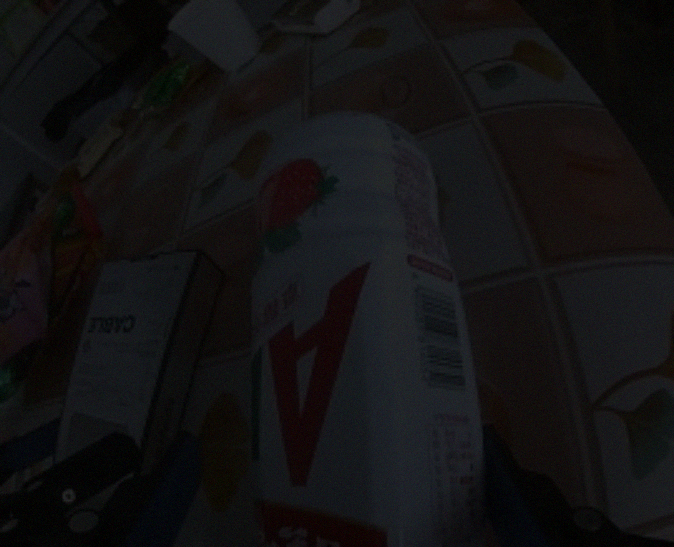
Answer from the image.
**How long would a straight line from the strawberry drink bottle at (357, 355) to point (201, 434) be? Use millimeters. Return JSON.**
{"result_mm": 122}

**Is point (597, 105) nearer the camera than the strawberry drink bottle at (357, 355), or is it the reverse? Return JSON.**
{"result": "strawberry drink bottle at (357, 355)"}

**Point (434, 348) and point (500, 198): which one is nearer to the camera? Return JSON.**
{"result": "point (434, 348)"}

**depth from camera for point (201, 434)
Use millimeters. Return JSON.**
{"result_mm": 174}

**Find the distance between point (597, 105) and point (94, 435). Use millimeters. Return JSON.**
{"result_mm": 308}

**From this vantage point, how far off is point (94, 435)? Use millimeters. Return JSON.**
{"result_mm": 169}

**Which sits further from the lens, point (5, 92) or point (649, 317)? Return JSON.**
{"result": "point (5, 92)"}

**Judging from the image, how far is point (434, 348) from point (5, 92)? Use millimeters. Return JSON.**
{"result_mm": 1441}

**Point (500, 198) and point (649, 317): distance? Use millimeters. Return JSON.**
{"result_mm": 77}

